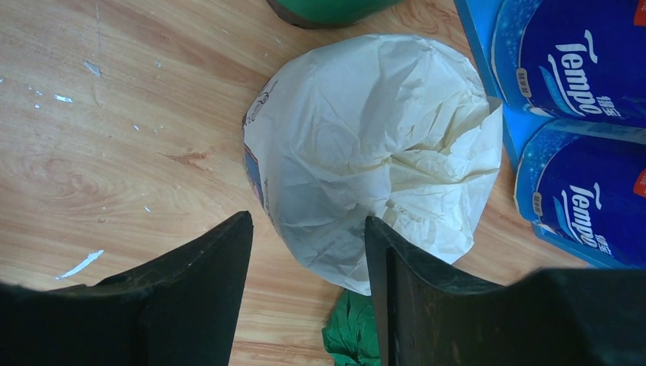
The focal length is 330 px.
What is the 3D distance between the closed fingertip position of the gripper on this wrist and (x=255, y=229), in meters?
0.109

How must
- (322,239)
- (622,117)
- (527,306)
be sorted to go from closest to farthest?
1. (527,306)
2. (322,239)
3. (622,117)

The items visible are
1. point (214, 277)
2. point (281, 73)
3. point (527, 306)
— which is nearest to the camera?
point (527, 306)

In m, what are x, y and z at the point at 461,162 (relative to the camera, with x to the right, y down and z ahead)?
(0.066, -0.009, 0.153)

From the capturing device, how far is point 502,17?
23.9 centimetres

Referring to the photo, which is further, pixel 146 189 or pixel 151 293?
pixel 146 189

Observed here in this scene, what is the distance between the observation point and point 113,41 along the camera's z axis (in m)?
0.182

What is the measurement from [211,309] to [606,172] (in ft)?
0.931

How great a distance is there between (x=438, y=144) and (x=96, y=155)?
0.642ft

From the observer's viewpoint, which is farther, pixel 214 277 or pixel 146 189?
pixel 146 189

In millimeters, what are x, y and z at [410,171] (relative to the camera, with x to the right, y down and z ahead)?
(43, -5, 153)

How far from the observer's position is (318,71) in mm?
134

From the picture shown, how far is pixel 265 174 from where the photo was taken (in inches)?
5.81

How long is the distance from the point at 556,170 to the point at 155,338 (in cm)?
31.0

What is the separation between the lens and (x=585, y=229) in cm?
25.6

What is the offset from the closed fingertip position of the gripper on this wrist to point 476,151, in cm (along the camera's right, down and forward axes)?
(8.1, -3.2, 0.7)

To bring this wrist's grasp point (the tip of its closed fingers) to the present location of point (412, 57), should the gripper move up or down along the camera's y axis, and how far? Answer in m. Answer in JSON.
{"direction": "up", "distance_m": 0.070}

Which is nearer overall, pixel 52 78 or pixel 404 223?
pixel 404 223

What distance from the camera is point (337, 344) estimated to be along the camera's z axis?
27.2 centimetres

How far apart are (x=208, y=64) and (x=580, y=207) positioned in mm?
293

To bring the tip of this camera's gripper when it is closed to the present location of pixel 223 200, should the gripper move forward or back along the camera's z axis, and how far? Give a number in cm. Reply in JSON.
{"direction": "forward", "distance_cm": 8.3}

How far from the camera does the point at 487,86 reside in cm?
27.8

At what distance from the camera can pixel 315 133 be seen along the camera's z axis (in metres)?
0.136

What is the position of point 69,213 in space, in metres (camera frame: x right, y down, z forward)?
(-0.155, 0.020, 0.201)

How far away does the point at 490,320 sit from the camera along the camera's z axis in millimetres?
44

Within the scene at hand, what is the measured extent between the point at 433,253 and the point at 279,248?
135 millimetres

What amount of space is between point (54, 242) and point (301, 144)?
0.180 metres
